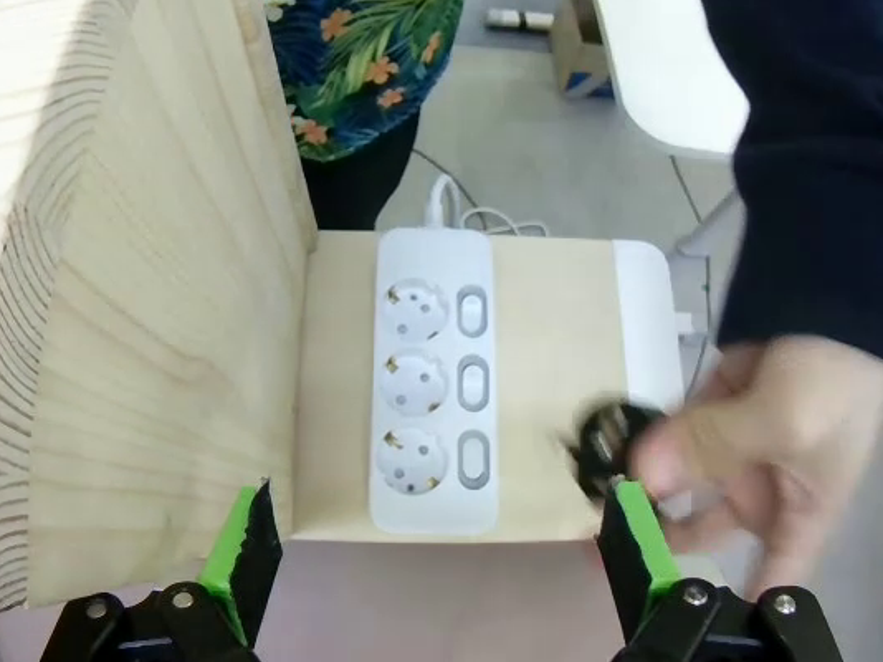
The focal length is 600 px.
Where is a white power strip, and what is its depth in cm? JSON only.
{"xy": [435, 474], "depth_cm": 31.3}
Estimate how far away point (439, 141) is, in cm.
158.2
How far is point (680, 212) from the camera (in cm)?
155.1
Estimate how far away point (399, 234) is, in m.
0.36
